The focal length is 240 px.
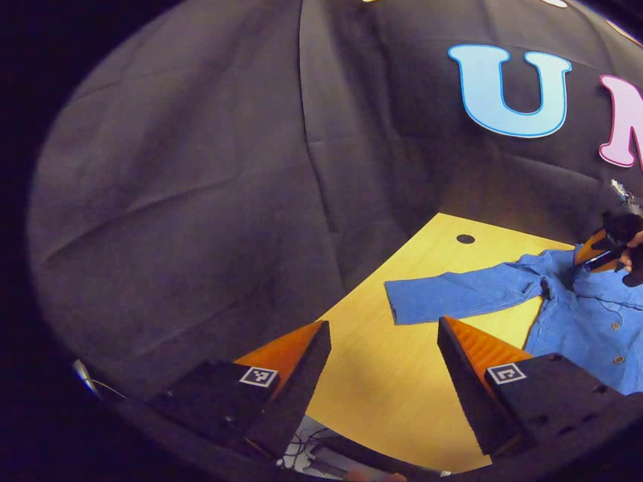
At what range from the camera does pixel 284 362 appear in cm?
9.7

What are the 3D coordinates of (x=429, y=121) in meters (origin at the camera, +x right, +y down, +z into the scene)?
(0.288, -0.397, 0.551)

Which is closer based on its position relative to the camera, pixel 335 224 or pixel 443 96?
pixel 443 96

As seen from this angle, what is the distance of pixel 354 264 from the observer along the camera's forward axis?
3.009 ft

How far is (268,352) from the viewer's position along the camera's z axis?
10.7 cm

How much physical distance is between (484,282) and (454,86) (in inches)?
23.12

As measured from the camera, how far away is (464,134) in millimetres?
500

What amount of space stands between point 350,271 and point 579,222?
841 millimetres

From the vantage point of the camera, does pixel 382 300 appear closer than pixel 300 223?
Yes

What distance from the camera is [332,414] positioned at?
0.809 ft

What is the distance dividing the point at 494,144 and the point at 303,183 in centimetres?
57.6

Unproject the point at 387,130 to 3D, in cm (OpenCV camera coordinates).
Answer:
(18.9, -40.1, 65.8)

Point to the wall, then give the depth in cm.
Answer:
[203,173], 53.8 cm

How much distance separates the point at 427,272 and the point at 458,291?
9.3 centimetres

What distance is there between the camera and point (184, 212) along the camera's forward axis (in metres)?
0.54

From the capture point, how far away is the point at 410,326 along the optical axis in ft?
1.20

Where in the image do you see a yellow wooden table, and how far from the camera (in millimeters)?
[381, 402], 250 millimeters

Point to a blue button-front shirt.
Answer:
[595, 320]

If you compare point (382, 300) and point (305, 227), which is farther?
point (305, 227)

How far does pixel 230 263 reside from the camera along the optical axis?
0.65 m
